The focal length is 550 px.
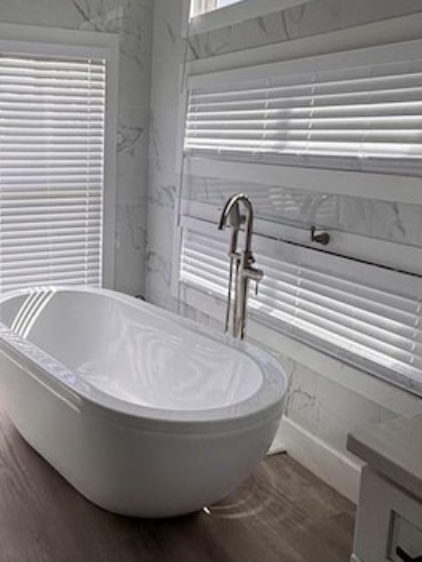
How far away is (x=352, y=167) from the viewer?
7.41ft

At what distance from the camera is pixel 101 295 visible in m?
3.04

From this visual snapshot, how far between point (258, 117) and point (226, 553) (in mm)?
1811

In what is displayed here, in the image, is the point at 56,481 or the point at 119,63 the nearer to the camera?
the point at 56,481

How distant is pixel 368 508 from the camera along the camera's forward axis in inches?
41.7

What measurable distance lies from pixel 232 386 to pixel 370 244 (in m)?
0.78

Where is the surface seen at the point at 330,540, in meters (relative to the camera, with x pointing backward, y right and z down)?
(-2.23, 0.39, 0.93)

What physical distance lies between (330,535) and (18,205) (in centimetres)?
230

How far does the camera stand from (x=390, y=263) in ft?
7.19

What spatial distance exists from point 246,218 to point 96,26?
1617 mm

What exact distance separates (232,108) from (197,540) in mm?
1915

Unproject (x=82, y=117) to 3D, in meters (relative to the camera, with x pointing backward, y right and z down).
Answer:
(-3.24, -0.81, -1.02)

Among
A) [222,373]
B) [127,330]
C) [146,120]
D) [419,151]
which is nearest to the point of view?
[419,151]

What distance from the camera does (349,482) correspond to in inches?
98.1

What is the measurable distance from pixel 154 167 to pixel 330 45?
1466mm

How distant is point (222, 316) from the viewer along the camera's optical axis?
3052mm

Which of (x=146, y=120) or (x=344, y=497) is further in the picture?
(x=146, y=120)

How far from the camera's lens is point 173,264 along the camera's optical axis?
3354 mm

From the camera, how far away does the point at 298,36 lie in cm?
240

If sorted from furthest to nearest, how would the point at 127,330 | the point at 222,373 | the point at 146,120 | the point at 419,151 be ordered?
the point at 146,120 > the point at 127,330 > the point at 222,373 > the point at 419,151

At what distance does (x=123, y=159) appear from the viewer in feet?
11.3

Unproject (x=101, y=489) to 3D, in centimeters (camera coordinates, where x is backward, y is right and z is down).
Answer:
(-203, -42, 75)

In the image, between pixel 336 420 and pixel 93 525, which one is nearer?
pixel 93 525
